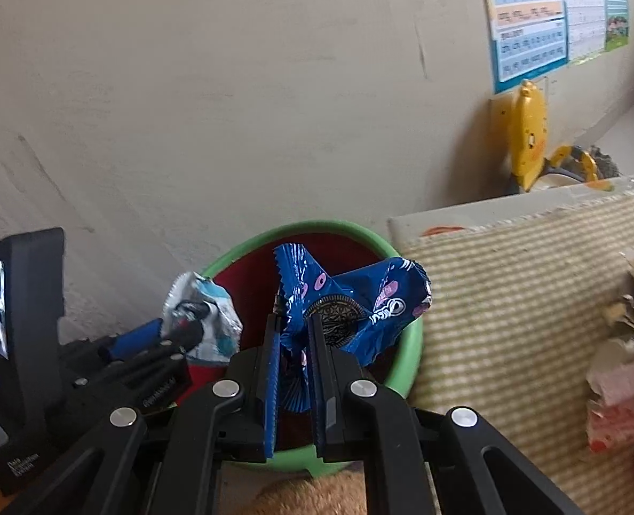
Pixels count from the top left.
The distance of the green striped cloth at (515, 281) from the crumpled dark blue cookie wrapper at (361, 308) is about 19.9 cm.
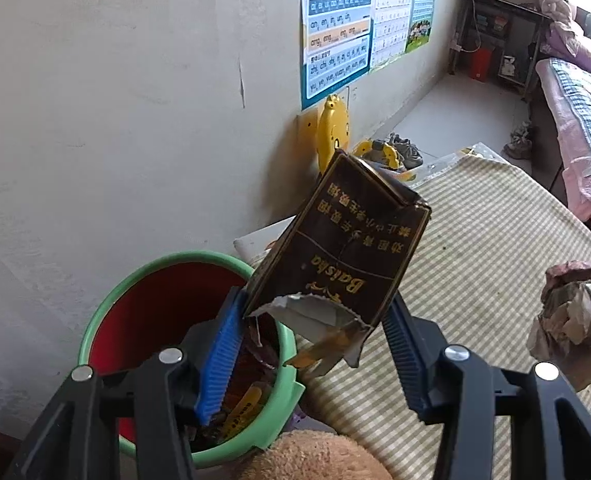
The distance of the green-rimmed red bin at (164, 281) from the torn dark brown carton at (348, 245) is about 32.1 cm.
